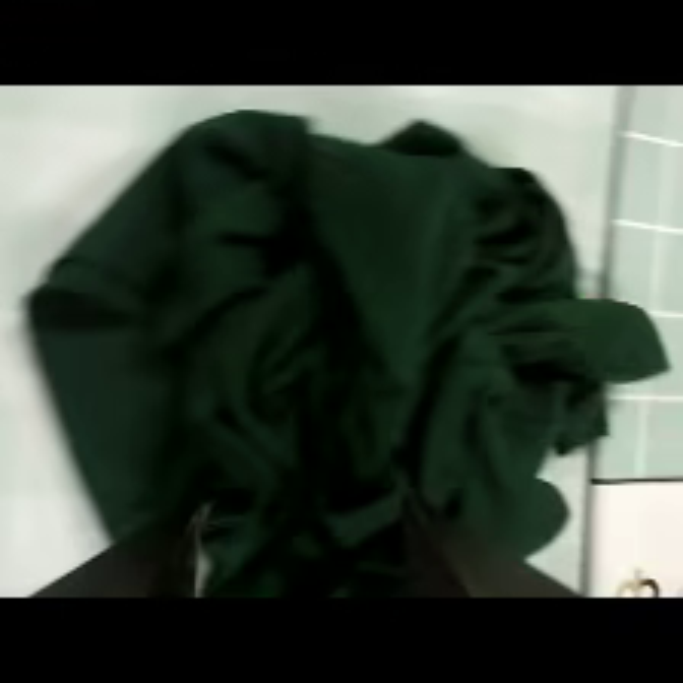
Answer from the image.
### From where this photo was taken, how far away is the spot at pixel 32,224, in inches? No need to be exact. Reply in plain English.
Depth: 12 in.

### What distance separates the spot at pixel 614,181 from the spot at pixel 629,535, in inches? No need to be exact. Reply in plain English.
Straight line: 8 in.

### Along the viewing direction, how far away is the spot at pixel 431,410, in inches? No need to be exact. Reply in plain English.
13 in from the camera.

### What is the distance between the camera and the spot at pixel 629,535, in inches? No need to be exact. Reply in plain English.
It's about 17 in away.

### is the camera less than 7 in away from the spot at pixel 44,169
No

